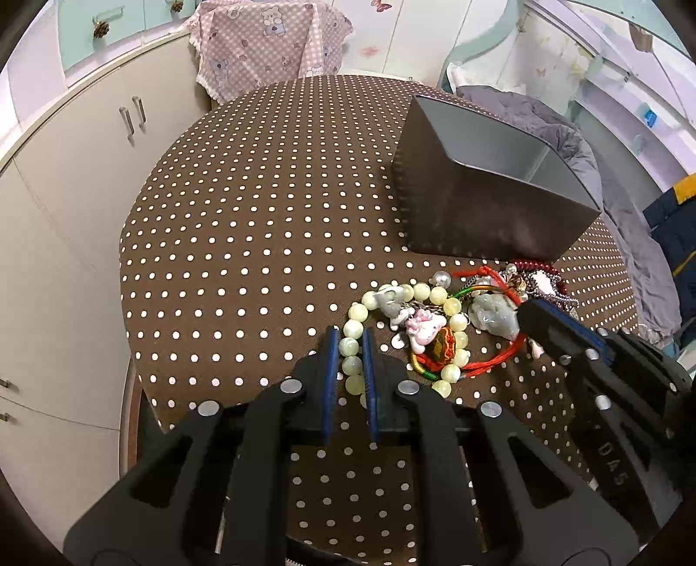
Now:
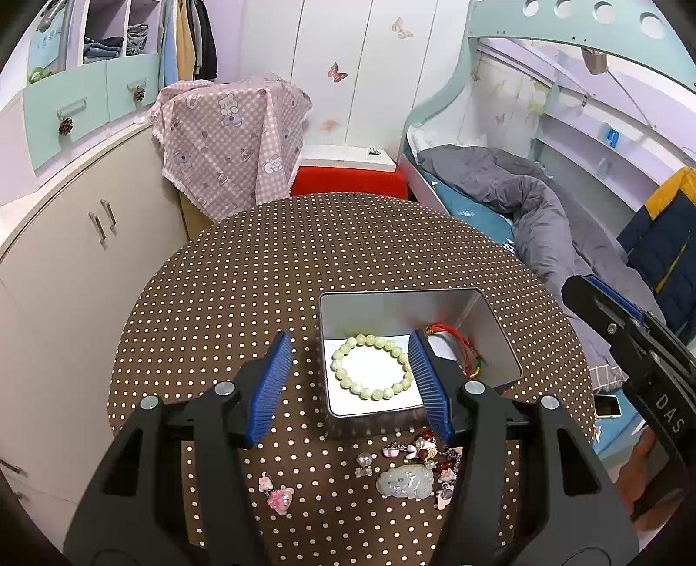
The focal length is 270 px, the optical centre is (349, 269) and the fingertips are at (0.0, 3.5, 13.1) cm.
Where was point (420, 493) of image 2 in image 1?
[511, 332]
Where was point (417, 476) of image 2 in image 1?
[503, 309]
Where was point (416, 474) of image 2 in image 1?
[502, 307]
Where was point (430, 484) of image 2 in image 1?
[519, 323]
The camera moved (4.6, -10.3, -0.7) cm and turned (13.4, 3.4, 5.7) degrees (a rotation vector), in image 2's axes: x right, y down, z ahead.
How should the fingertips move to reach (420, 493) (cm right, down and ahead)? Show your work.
Match in image 1: (511, 332)
Lens distortion: too large to triangulate
Depth by eye ≈ 14.0 cm
Right of the camera ≈ 5.2 cm
Down from the camera ≈ 16.4 cm
From the fingertips = (right, down, depth) − fingertips = (5.2, 16.4, 14.0) − (0.0, 3.5, 13.1) = (5.2, 12.9, 0.9) cm
Between the fingers? no
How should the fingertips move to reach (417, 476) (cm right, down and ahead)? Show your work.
Match in image 1: (503, 309)
Lens distortion: too large to triangulate
Depth by eye ≈ 15.0 cm
Right of the camera ≈ 5.0 cm
Down from the camera ≈ 15.2 cm
From the fingertips = (right, down, depth) − fingertips = (5.0, 15.2, 15.0) − (0.0, 3.5, 13.1) = (5.0, 11.7, 1.9) cm
Between the fingers? no
